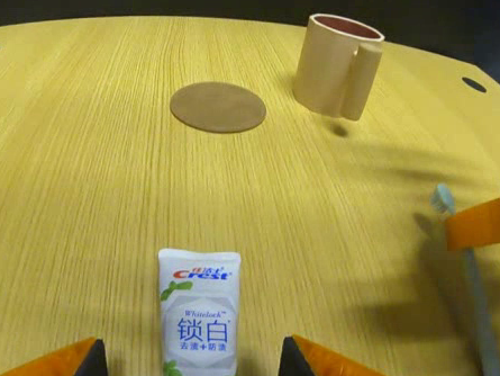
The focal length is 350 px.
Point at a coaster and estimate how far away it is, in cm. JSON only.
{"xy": [211, 105], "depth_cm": 29.9}
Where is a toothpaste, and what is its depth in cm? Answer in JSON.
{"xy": [197, 274], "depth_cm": 16.7}
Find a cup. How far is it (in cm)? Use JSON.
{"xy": [342, 48], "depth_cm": 25.4}
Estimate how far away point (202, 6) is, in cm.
47.1
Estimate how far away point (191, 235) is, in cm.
20.7
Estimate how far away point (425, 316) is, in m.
0.174
